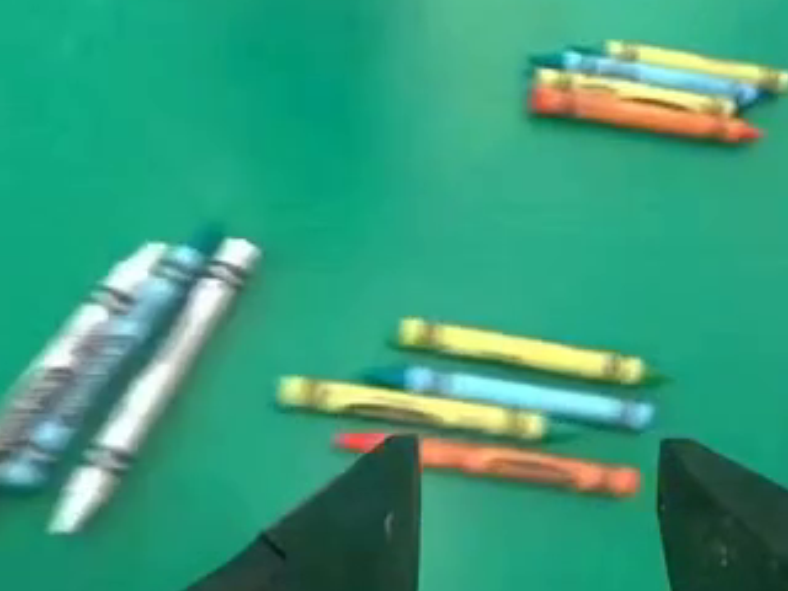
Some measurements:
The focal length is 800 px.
Operator: Compared to the blue crayon at (579, 407), does the yellow crayon at (459, 341) lie to the left or the right in this wrist-camera image?
Robot: Left
Operator: In terms of the image's left and right, which way does the gold crayon at (333, 397) go to reach the blue crayon at (579, 407)?
Robot: Right
Operator: If we drive the gripper forward 6 cm, do the fingertips stop short of the point where they'd be even with the yellow crayon at (459, 341)? Return a boolean.
Robot: True
